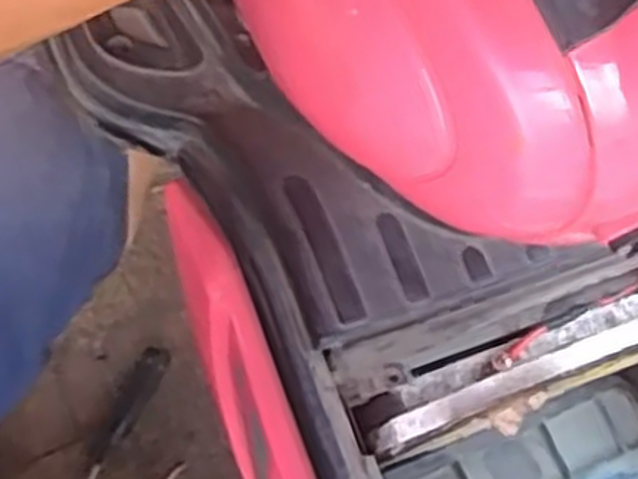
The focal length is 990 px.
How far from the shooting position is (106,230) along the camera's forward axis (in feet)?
1.945

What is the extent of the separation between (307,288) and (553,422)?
21.2 cm

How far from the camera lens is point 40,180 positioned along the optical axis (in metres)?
0.552

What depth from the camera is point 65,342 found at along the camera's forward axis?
0.813 meters

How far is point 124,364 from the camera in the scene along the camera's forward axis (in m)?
0.802

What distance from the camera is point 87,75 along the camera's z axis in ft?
1.726

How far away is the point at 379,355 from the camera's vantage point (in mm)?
456

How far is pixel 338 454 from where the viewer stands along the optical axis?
43.6cm

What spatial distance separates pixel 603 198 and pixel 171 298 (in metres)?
0.500

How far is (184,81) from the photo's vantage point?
0.533m

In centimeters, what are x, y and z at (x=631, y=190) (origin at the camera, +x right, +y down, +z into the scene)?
(11.9, -1.9, 36.8)

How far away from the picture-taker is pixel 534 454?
573 mm

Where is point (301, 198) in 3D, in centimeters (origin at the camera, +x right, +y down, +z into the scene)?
(-0.8, -2.0, 46.7)

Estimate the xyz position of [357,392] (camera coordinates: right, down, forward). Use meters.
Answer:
(0.018, 0.067, 0.453)
